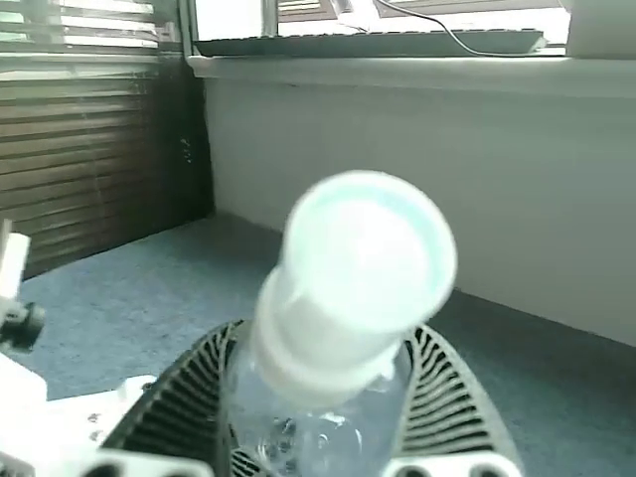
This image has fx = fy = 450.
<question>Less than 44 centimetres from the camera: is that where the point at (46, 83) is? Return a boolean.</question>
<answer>False</answer>
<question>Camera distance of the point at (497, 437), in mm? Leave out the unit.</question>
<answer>82</answer>
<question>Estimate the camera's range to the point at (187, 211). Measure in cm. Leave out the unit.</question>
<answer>77.9</answer>
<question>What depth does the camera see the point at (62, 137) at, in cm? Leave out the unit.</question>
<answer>61.9</answer>
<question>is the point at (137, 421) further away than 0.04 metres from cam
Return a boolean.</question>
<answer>True</answer>
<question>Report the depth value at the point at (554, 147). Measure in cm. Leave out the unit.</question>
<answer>43.9</answer>
